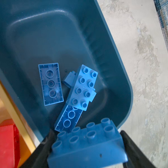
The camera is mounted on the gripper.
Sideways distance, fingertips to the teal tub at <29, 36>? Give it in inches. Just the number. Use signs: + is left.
3.9
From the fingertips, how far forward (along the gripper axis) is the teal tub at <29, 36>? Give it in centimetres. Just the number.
11.5
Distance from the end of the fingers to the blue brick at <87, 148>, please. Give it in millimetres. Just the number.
20
